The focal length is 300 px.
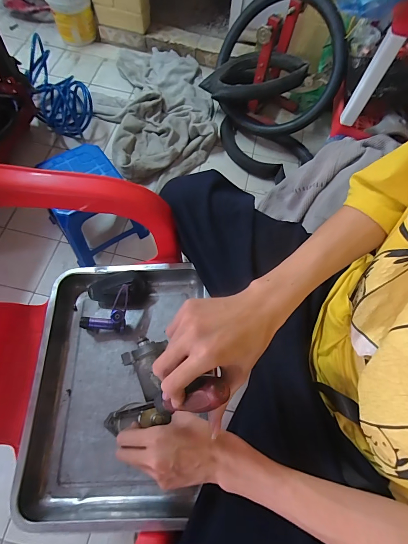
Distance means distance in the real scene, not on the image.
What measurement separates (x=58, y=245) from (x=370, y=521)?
1079mm

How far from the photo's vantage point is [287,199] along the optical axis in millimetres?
1141

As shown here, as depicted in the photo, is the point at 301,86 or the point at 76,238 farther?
the point at 301,86

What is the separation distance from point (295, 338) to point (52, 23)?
212.9 centimetres

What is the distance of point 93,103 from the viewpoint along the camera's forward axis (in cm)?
134.3

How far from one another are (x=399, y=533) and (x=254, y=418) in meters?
0.189

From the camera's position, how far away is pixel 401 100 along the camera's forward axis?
1057 millimetres

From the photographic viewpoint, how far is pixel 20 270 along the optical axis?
39.97 inches

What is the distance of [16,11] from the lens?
1.565 m

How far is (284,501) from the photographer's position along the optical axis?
1.008 ft

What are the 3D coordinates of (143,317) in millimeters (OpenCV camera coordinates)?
(-114, 87, 559)

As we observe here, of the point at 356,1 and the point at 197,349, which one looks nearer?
the point at 197,349

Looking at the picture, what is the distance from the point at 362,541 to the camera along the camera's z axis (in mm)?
272

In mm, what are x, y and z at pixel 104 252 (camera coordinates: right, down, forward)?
(-345, -66, 1027)

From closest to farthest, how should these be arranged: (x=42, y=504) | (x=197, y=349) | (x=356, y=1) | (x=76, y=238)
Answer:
(x=197, y=349) < (x=42, y=504) < (x=356, y=1) < (x=76, y=238)

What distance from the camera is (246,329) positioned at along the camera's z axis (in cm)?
28.4

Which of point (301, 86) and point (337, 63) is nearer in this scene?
point (337, 63)

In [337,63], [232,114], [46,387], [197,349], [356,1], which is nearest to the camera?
[197,349]

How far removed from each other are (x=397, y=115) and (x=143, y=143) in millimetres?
976

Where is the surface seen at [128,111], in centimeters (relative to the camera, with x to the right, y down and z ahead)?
(-32.2, -68.7, 126.9)

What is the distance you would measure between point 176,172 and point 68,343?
86.2cm

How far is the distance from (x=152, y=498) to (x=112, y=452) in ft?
0.296

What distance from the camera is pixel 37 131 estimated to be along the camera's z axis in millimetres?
1249
